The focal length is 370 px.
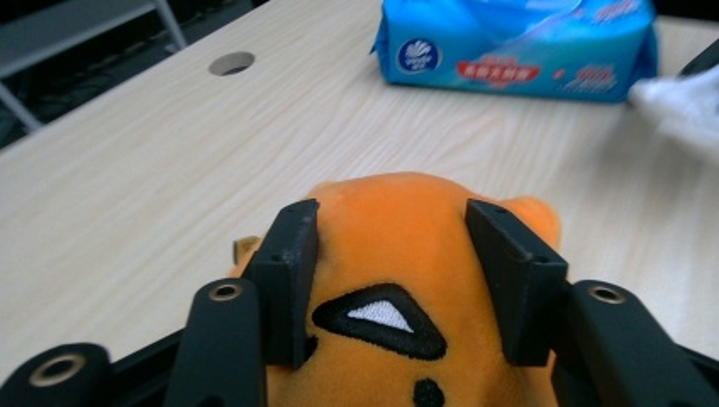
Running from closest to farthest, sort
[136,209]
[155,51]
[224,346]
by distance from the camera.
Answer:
[224,346], [136,209], [155,51]

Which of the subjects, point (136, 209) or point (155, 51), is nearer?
point (136, 209)

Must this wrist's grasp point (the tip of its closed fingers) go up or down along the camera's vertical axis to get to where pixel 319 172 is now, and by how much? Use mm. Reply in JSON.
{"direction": "up", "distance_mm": 30}

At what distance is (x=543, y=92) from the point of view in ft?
0.940

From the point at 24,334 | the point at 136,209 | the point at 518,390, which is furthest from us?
the point at 136,209

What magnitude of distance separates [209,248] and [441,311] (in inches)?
7.36

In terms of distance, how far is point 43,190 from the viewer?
0.946ft

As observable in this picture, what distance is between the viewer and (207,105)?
342mm

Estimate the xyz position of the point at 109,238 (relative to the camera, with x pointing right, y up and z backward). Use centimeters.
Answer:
(-17.0, -2.3, -24.9)

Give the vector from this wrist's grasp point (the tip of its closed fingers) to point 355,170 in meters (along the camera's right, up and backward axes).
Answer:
(-0.013, 0.031, -0.151)

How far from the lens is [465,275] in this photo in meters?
0.091

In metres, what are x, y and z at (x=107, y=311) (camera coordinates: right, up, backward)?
(-0.147, -0.062, -0.212)

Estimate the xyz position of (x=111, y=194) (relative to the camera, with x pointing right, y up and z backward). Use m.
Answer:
(-0.188, 0.007, -0.277)

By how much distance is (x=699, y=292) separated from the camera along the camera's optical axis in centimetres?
18.3

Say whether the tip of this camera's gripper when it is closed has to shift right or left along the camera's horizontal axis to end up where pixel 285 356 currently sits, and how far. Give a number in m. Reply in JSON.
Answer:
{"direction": "left", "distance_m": 0.025}

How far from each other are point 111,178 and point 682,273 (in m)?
0.381

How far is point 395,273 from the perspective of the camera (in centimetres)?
9.1

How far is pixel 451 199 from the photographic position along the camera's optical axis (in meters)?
0.118

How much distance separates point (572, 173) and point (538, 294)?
0.202 meters

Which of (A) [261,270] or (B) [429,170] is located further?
(B) [429,170]

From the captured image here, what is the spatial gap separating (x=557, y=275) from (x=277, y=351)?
5.8 centimetres

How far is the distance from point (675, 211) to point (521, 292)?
0.208m

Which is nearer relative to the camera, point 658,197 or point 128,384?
point 128,384

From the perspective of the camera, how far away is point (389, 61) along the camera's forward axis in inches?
12.14

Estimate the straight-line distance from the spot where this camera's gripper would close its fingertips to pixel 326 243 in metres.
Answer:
0.023

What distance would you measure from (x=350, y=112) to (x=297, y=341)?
0.837 feet

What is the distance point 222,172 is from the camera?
279mm
